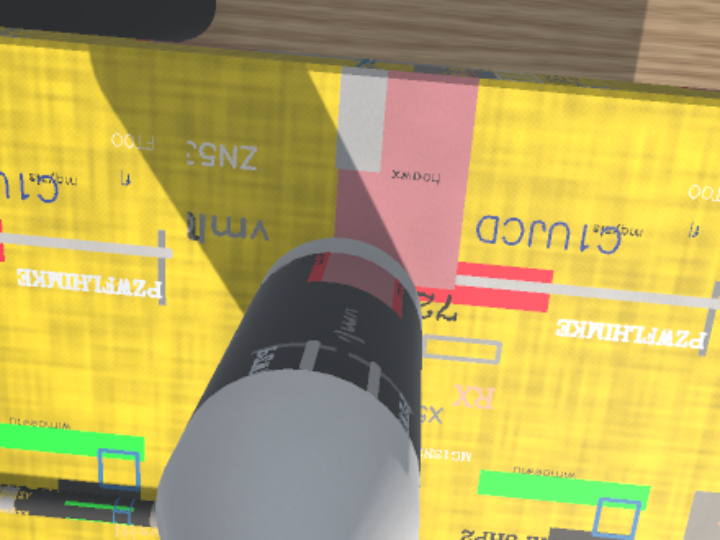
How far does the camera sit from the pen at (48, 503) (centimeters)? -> 29.6 centimeters.
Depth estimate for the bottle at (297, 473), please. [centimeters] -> 15.2 centimeters.
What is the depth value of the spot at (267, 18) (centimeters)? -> 104.4 centimeters.
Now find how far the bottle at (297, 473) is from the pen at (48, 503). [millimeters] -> 179 millimeters.
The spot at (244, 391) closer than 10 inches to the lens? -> Yes.
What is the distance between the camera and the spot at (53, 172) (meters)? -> 0.265 meters.
